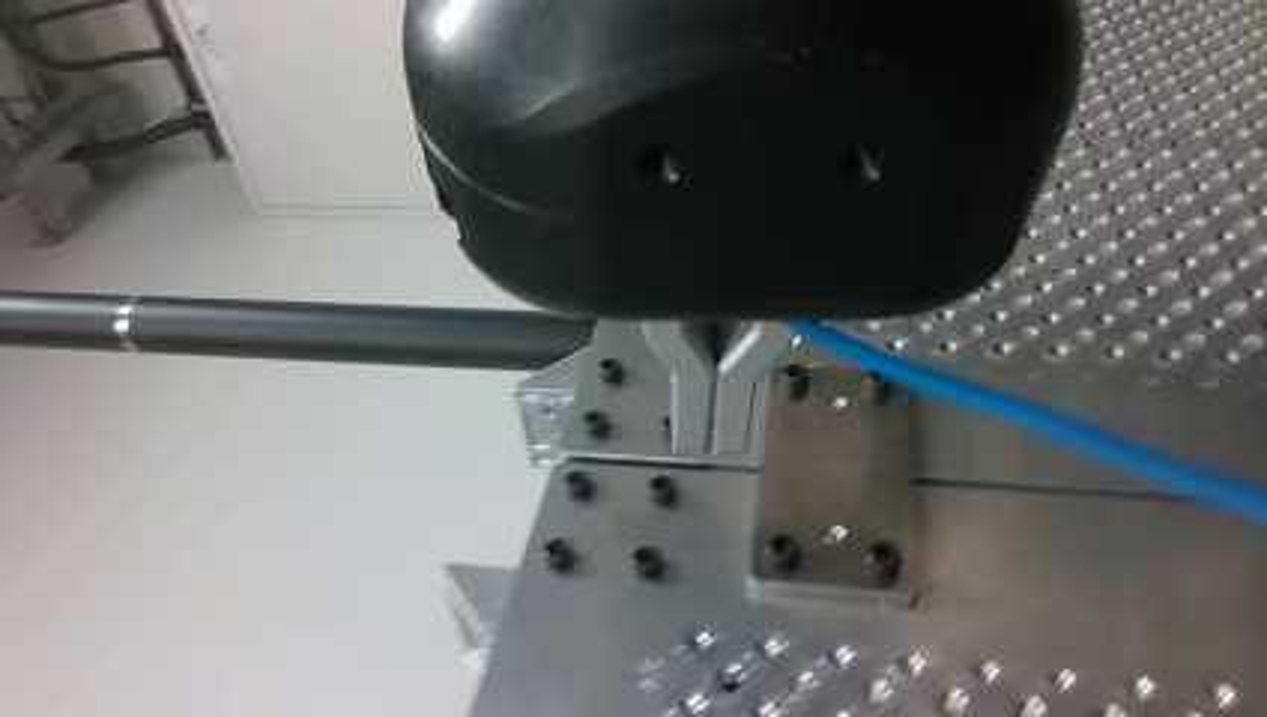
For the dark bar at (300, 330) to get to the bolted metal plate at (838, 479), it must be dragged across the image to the right.
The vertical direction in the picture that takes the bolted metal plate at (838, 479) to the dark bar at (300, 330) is up.
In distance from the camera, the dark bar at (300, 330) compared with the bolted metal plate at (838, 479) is farther.
